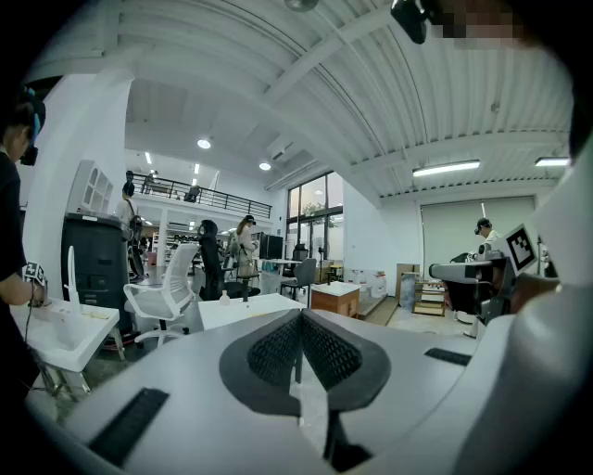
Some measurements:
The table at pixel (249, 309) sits 890mm from the camera.
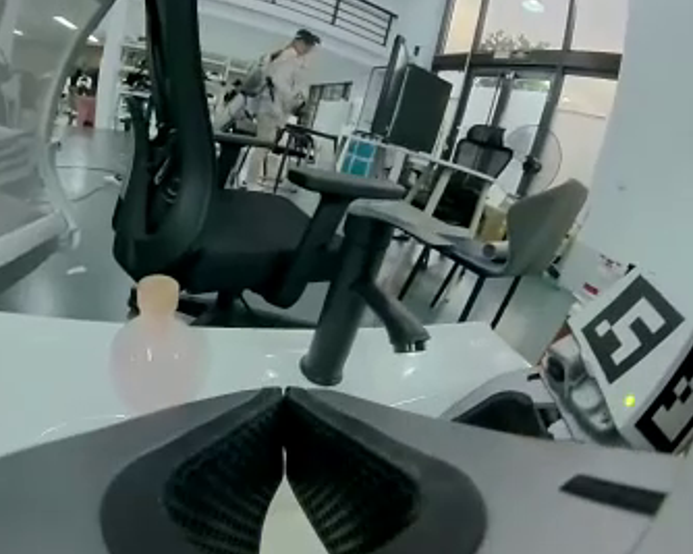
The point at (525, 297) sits 2486mm from the camera.
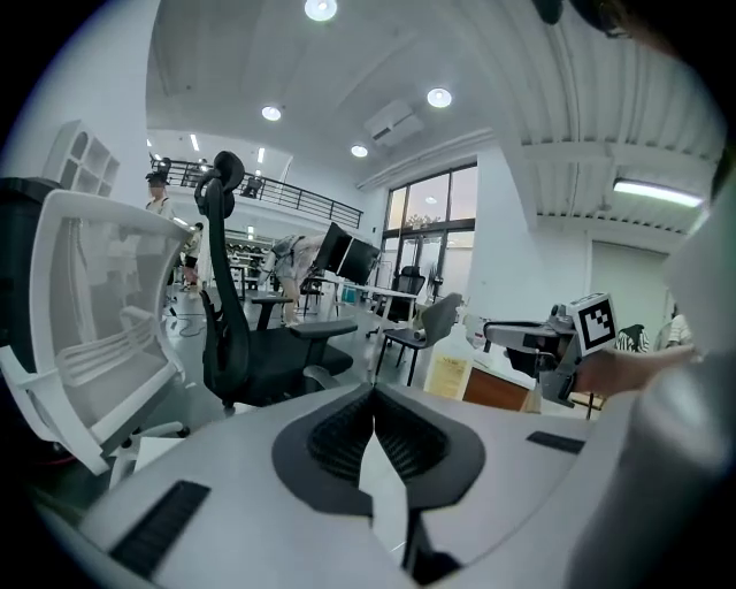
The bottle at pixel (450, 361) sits 350mm from the camera.
